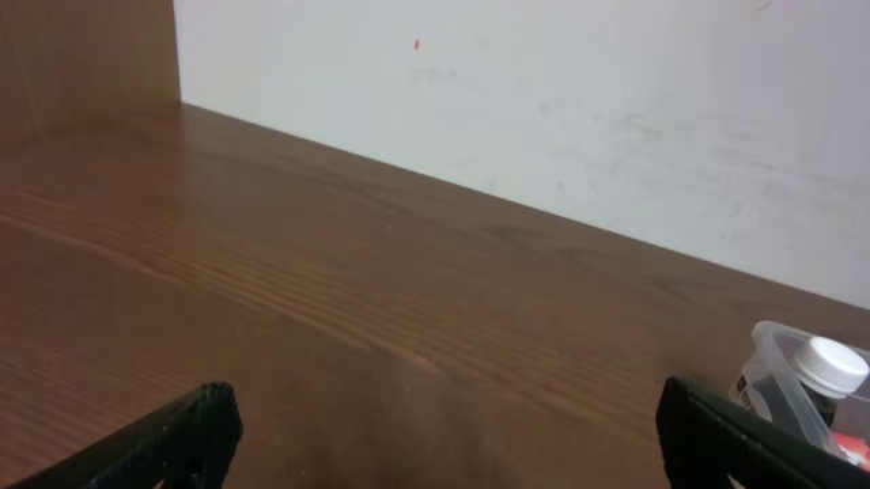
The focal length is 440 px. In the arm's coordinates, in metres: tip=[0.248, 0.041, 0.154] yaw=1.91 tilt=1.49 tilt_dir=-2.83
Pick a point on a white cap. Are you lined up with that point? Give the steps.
White cap: pixel (832, 367)
Going straight down, the gripper lands: below the image
Offset right in the image ~ 0.240 m
Offset up in the image ~ 0.109 m
Image right, in the arm's axes = (cos(yaw), sin(yaw)) = (cos(1.91), sin(1.91)) = (-0.333, 0.943)
Image up, in the arm's axes = (-sin(yaw), cos(yaw)) = (-0.943, -0.333)
Move = offset right * image right + offset up * image up = 0.240 * (-0.333, 0.943) + 0.109 * (-0.943, -0.333) = (-0.183, 0.190) m
Goal = tip + move = (0.248, 0.041) + (-0.183, 0.190) = (0.065, 0.231) m
Distance to move = sqrt((-0.183)**2 + 0.190**2) = 0.264 m
Lined up (within 0.02 m)? 0.264 >= 0.02, so no
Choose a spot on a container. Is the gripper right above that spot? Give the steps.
Container: pixel (780, 340)
Going straight down, the gripper lands: below the image
Offset right in the image ~ 0.244 m
Offset up in the image ~ 0.145 m
Image right, in the arm's axes = (cos(yaw), sin(yaw)) = (cos(1.91), sin(1.91)) = (-0.333, 0.943)
Image up, in the arm's axes = (-sin(yaw), cos(yaw)) = (-0.943, -0.333)
Move = offset right * image right + offset up * image up = 0.244 * (-0.333, 0.943) + 0.145 * (-0.943, -0.333) = (-0.218, 0.182) m
Goal = tip + move = (0.248, 0.041) + (-0.218, 0.182) = (0.030, 0.223) m
Distance to move = sqrt((-0.218)**2 + 0.182**2) = 0.284 m
Lined up (within 0.02 m)? 0.284 >= 0.02, so no
